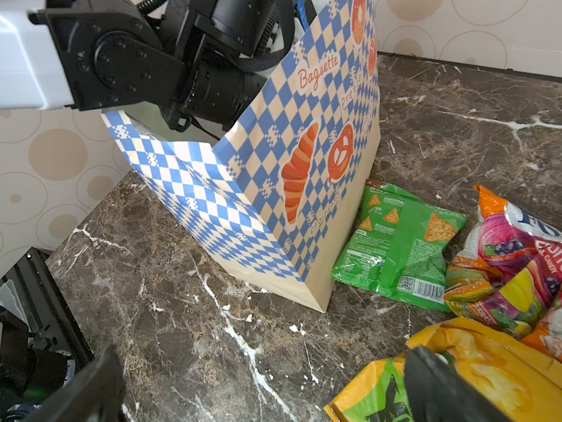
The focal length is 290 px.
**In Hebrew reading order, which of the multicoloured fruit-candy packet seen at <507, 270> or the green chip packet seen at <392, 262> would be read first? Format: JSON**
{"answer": "the multicoloured fruit-candy packet"}

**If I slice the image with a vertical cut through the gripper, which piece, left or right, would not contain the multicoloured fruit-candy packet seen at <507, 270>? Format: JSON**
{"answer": "left"}

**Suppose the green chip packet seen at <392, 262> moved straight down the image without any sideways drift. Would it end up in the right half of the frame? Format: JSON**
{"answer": "yes"}

